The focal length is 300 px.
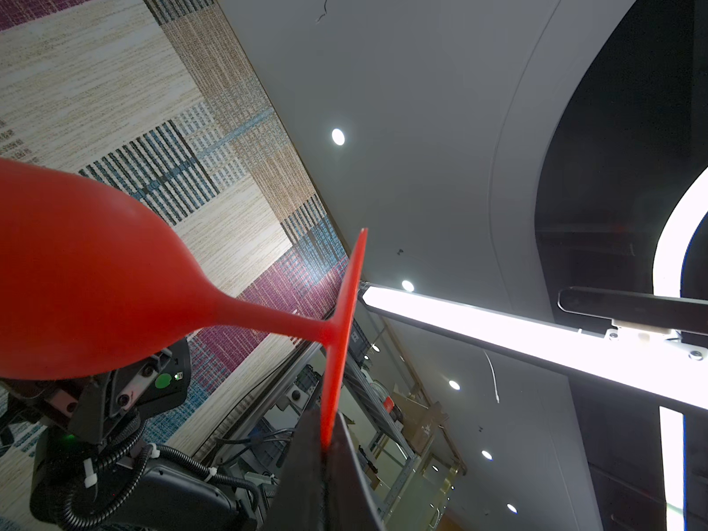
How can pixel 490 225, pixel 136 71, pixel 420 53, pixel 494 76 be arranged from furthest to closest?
pixel 490 225 > pixel 420 53 > pixel 494 76 > pixel 136 71

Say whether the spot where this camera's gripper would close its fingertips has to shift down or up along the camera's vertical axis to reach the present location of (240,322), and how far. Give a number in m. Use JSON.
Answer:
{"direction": "up", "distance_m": 0.030}

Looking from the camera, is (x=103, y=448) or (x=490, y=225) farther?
(x=490, y=225)

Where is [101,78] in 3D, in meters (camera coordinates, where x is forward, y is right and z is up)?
(0.472, -0.444, 0.310)

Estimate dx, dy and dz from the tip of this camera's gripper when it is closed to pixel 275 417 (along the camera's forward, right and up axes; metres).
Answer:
(0.670, -0.198, -0.322)

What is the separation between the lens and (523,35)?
48.64 inches

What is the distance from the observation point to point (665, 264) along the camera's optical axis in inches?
56.09

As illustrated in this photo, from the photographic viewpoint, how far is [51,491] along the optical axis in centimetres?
23.3

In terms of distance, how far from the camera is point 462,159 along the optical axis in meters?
1.737

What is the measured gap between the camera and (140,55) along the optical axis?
504mm

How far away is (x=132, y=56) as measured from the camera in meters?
0.497

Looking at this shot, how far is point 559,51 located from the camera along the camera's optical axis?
1214mm

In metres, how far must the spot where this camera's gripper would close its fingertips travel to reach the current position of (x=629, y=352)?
0.540

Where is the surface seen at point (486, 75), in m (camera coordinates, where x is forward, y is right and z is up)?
(1.395, 0.595, 0.811)

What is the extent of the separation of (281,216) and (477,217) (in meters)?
1.537

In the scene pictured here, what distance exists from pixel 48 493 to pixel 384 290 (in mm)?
695

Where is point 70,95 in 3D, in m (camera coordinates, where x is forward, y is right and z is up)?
(0.448, -0.479, 0.269)

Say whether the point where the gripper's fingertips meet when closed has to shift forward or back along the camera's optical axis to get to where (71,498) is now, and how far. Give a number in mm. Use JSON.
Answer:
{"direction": "forward", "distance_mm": 145}

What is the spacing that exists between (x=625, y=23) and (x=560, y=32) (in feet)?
0.727

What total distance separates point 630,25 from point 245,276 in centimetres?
159.7

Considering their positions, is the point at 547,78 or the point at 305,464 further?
the point at 547,78

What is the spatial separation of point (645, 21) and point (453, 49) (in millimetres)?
642

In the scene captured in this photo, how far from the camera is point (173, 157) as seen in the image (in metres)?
0.555

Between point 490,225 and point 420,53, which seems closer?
point 420,53

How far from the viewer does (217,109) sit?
1.956ft

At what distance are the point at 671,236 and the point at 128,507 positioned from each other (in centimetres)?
190.9

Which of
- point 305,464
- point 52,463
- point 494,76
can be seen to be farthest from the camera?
point 494,76
